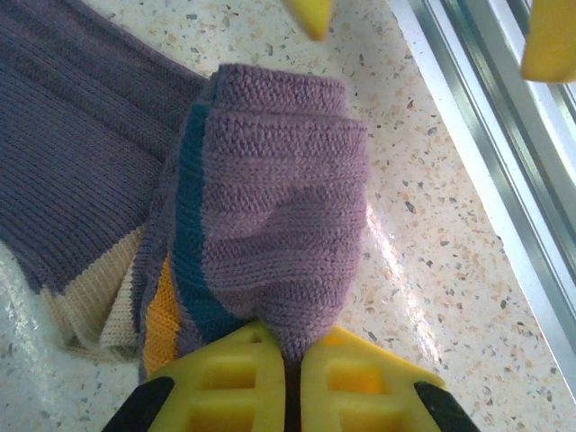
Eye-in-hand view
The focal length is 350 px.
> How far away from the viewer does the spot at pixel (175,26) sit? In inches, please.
5.1 inches
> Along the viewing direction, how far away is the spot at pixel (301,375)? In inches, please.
2.6 inches
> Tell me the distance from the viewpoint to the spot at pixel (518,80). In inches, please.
5.9 inches
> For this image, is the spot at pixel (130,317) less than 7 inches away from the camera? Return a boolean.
true
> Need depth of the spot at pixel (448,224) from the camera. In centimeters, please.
13.8 centimeters
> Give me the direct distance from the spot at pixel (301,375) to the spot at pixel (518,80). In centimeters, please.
15.5 centimeters
